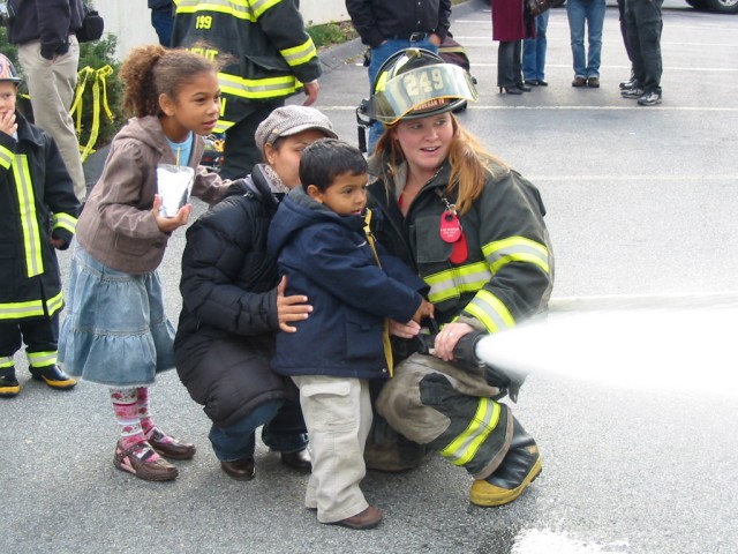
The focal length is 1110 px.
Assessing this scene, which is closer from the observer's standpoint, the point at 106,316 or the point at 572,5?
the point at 106,316

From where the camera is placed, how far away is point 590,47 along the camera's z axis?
11.4 m

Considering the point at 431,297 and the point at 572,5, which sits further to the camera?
the point at 572,5

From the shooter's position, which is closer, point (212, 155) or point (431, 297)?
point (431, 297)

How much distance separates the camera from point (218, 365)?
11.6 feet

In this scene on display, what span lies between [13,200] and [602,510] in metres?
2.49

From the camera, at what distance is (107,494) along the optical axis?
12.1ft

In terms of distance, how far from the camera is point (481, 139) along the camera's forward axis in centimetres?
931

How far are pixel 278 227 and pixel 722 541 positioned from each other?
1.64 metres

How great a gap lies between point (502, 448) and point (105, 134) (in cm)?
577

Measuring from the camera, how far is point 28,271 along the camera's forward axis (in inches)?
171

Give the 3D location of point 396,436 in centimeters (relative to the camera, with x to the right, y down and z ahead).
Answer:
(9, 54, 374)

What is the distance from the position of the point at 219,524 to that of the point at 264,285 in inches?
30.5

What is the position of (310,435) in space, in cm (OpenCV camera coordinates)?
(-18, 49, 346)

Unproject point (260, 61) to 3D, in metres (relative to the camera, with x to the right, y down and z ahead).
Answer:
(-0.58, -1.15, 5.91)

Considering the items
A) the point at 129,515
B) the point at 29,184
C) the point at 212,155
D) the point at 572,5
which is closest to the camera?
the point at 129,515

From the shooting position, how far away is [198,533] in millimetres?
3445

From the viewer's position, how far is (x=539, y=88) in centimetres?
1170

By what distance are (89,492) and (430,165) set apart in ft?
5.17

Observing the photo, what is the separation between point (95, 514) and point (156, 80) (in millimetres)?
1415

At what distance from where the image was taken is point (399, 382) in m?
3.52

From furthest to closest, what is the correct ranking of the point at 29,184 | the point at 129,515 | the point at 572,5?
the point at 572,5
the point at 29,184
the point at 129,515

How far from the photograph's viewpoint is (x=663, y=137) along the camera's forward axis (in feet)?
30.5
